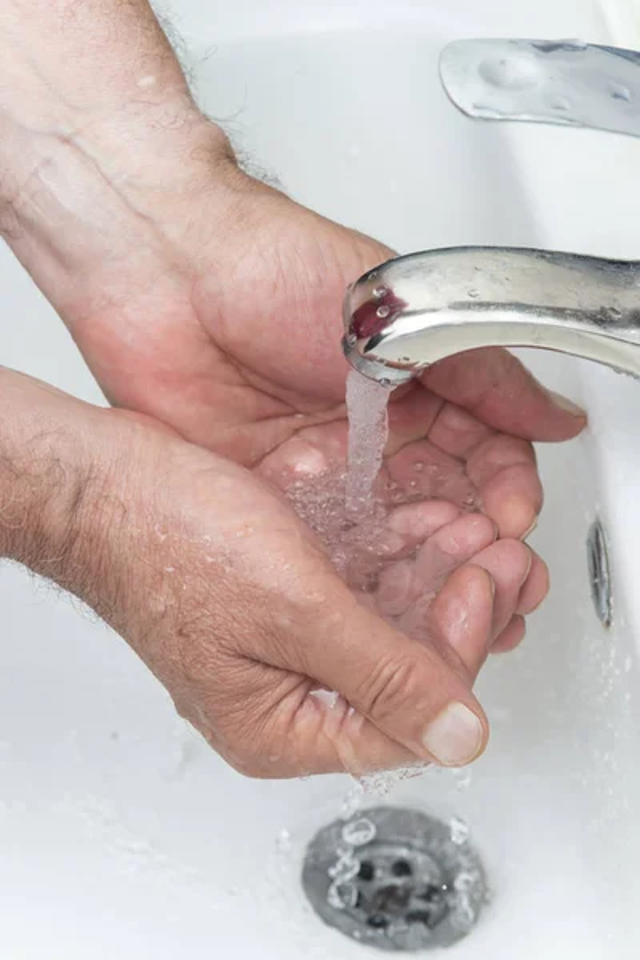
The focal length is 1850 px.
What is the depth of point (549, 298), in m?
0.479
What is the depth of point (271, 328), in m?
0.634
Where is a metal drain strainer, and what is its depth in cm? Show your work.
Location: (396, 880)
Endpoints: (304, 864), (487, 895)
Size in pixels = √((487 − 304)² + (895 − 864)²) = 186 px
Physical size ≈ 6.5 cm
Distance = focal length × physical size / size in pixels = 1850 × 6.5 / 186 = 64.7 cm
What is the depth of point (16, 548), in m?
0.574
